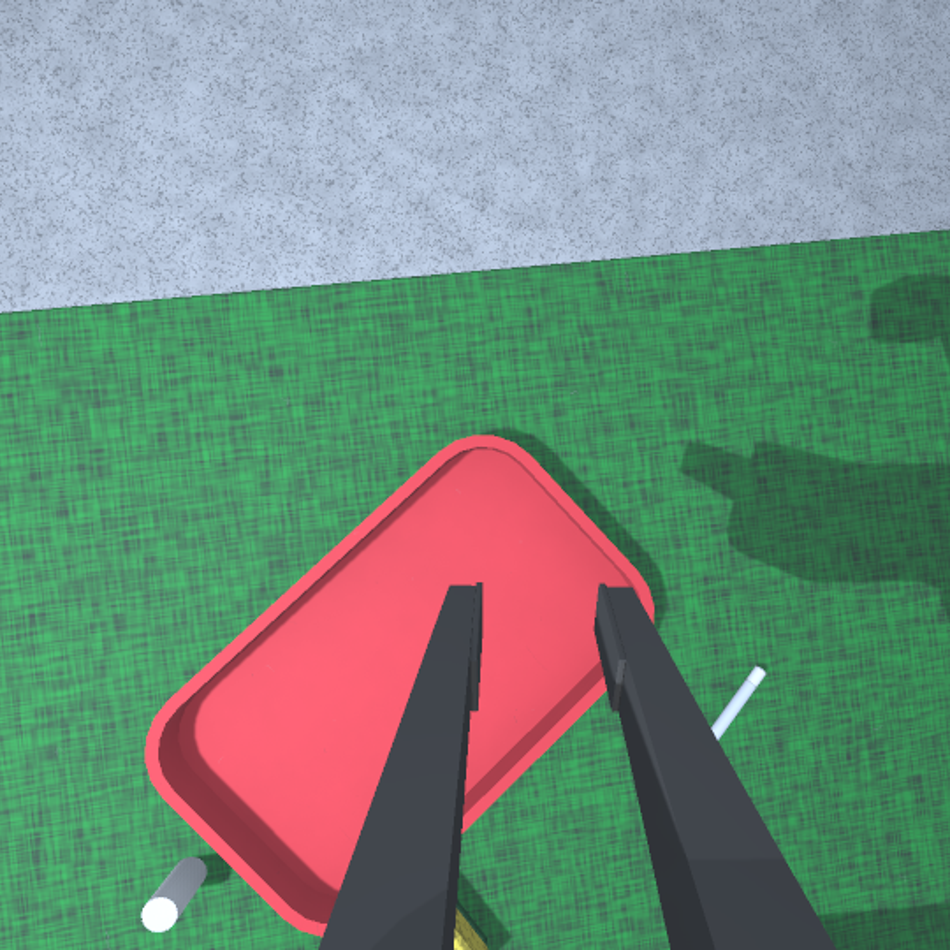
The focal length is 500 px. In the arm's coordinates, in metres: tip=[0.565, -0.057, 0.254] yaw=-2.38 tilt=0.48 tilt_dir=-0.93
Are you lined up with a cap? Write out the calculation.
Cap: pixel (175, 894)
Going straight down, the gripper lands at: (501, 535)
Gap right in the image ≈ -0.188 m
Gap up in the image ≈ -0.201 m
Image right, in the arm's axes = (cos(yaw), sin(yaw)) = (cos(-2.38), sin(-2.38)) = (-0.724, -0.690)
Image up, in the arm's axes = (-sin(yaw), cos(yaw)) = (0.690, -0.724)
Move = gap right × image right + gap up × image up = -0.188 × (-0.724, -0.690) + (-0.201) × (0.690, -0.724) = (-0.003, 0.275) m
New position = tip + move = (0.565, -0.057) + (-0.003, 0.275) = (0.562, 0.218) m
Distance to move = √((-0.003)² + 0.275²) = 0.275 m
Lined up (within 0.02 m)? 0.275 ≥ 0.02, so no
